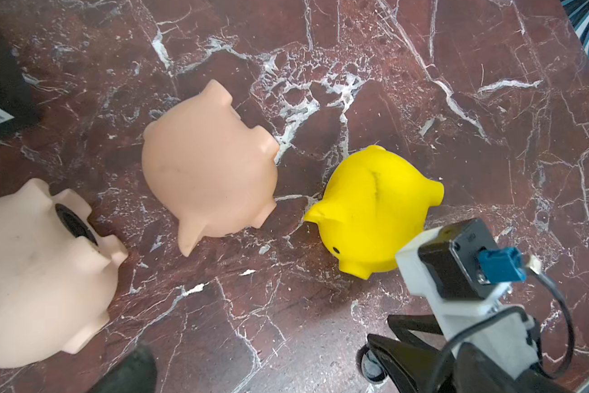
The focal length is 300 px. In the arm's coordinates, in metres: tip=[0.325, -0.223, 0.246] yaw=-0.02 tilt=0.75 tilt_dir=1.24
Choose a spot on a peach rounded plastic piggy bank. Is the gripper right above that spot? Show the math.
Peach rounded plastic piggy bank: at (16, 269)
Spot straight below the gripper: (242, 291)
Offset right in the image ≈ -0.149 m
Offset up in the image ≈ 0.024 m
Image right, in the arm's axes = (cos(yaw), sin(yaw)) = (cos(-0.02), sin(-0.02)) = (1.000, -0.020)
Image up, in the arm's axes = (-sin(yaw), cos(yaw)) = (0.020, 1.000)
Move = offset right × image right + offset up × image up = -0.149 × (1.000, -0.020) + 0.024 × (0.020, 1.000) = (-0.149, 0.027) m
Goal = tip + move = (0.325, -0.223) + (-0.149, 0.027) = (0.176, -0.196) m
Distance to move = √((-0.149)² + 0.027²) = 0.151 m
Lined up (within 0.02 m)? 0.151 ≥ 0.02, so no
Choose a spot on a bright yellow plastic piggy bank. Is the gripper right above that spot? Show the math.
Bright yellow plastic piggy bank: at (369, 212)
Spot straight below the gripper: (242, 291)
Offset right in the image ≈ 0.097 m
Offset up in the image ≈ 0.065 m
Image right, in the arm's axes = (cos(yaw), sin(yaw)) = (cos(-0.02), sin(-0.02)) = (1.000, -0.020)
Image up, in the arm's axes = (-sin(yaw), cos(yaw)) = (0.020, 1.000)
Move = offset right × image right + offset up × image up = 0.097 × (1.000, -0.020) + 0.065 × (0.020, 1.000) = (0.098, 0.063) m
Goal = tip + move = (0.325, -0.223) + (0.098, 0.063) = (0.423, -0.160) m
Distance to move = √(0.098² + 0.063²) = 0.117 m
Lined up (within 0.02 m)? 0.117 ≥ 0.02, so no
